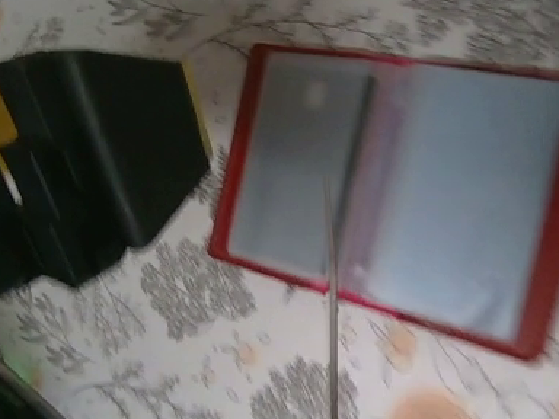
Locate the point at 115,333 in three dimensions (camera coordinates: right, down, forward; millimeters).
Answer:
(-91, 70, 323)

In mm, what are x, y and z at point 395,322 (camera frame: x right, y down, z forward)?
(48, 47, 231)

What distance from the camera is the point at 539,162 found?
19.7 cm

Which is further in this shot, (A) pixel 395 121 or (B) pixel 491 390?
(A) pixel 395 121

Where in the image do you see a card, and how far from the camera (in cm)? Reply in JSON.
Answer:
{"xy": [468, 202], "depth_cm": 21.0}

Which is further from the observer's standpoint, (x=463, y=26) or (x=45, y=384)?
(x=45, y=384)

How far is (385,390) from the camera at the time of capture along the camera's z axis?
0.23 metres

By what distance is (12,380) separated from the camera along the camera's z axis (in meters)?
0.37

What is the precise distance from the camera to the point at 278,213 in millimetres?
260

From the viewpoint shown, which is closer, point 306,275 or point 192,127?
point 192,127

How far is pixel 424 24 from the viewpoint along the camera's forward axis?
232mm

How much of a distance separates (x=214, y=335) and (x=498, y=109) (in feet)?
0.56

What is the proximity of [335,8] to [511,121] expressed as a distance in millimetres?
98

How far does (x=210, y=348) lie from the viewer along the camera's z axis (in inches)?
11.21

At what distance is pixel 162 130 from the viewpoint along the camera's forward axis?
0.18 meters

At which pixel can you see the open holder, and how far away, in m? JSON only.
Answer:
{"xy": [417, 210], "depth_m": 0.220}

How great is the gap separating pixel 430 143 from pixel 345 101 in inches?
1.62

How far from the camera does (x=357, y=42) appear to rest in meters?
0.25

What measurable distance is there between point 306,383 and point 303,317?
0.097ft
